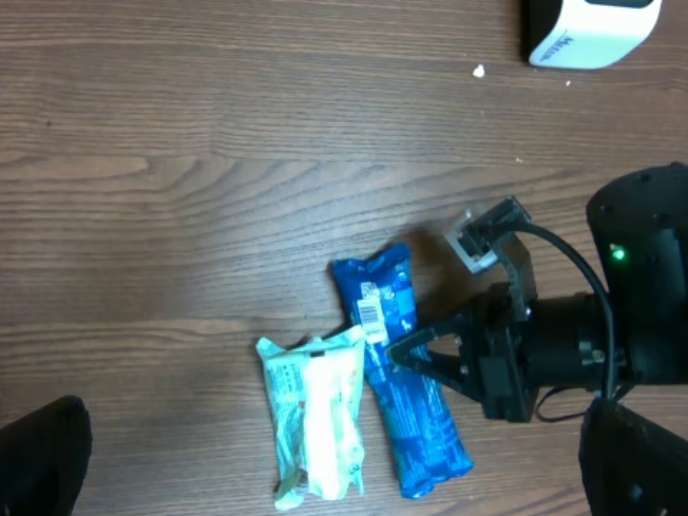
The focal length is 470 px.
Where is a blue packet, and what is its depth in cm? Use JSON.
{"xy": [373, 280], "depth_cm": 35.0}
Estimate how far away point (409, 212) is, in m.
0.39
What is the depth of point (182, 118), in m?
0.36
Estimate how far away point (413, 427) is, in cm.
35.1
